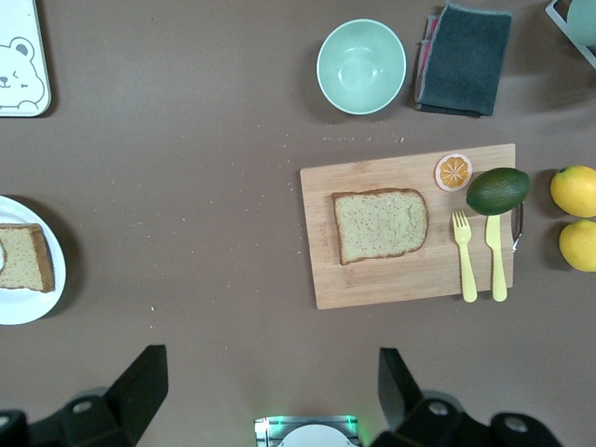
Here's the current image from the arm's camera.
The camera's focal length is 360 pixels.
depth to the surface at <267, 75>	53.6 centimetres
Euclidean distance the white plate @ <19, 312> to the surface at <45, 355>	10.5 centimetres
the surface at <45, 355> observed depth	65.7 centimetres
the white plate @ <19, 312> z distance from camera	60.6 centimetres
